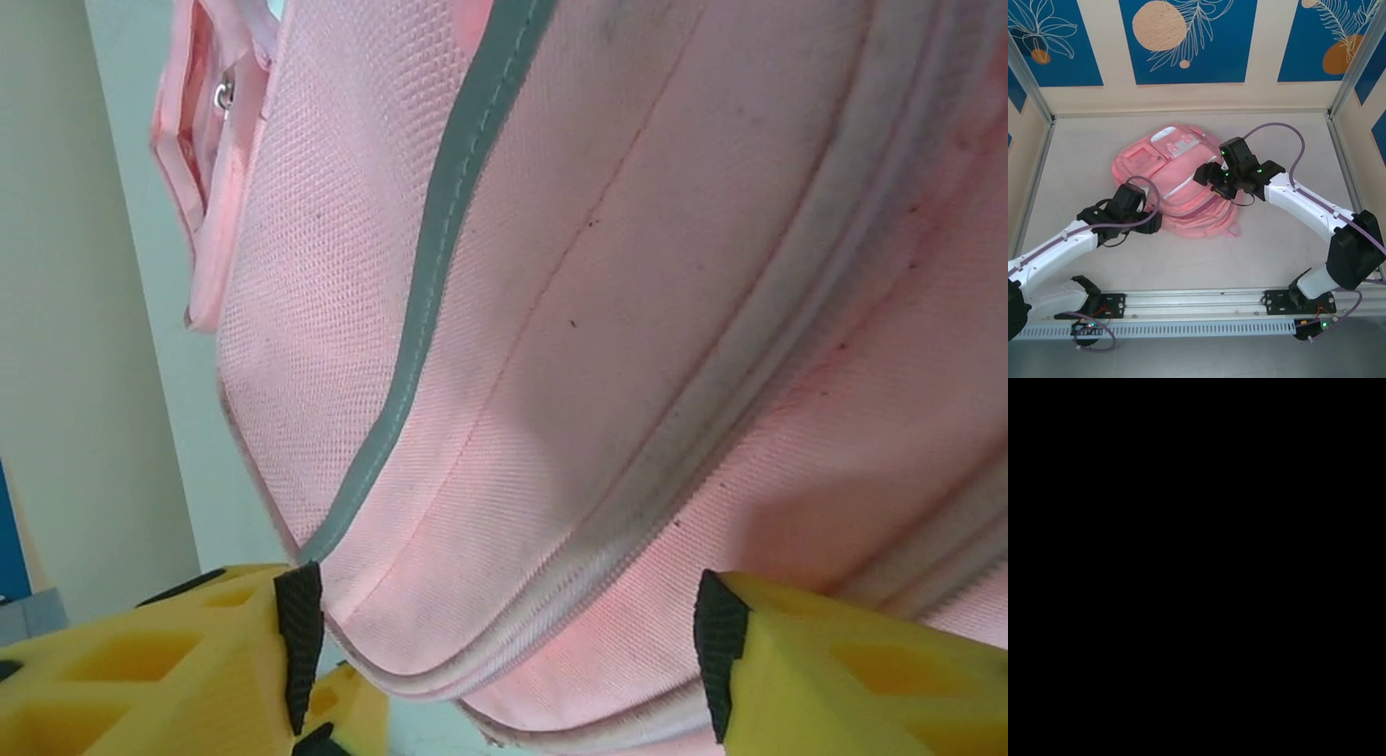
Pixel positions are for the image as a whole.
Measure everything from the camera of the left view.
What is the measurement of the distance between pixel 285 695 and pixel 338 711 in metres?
0.164

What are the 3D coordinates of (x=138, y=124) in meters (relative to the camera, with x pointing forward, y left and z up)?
(0.542, 0.320, 0.224)

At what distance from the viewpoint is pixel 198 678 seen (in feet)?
0.202

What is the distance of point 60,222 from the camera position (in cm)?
59.8

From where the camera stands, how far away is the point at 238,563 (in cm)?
56.0

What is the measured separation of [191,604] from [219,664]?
1.5 cm

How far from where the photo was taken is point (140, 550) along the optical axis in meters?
0.632

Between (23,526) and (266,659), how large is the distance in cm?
64.8

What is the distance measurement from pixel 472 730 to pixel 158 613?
352 mm

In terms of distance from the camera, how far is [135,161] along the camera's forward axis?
0.561 meters

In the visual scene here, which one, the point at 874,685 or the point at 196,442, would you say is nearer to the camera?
the point at 874,685

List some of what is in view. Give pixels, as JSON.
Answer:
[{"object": "bag", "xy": [631, 315]}]

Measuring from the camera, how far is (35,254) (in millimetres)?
583

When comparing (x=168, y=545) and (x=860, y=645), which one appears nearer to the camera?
(x=860, y=645)

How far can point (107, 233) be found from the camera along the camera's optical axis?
0.625m

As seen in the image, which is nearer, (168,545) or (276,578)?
(276,578)

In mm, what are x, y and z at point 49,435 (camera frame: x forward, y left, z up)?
(582, 429, -55)

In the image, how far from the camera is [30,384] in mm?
574
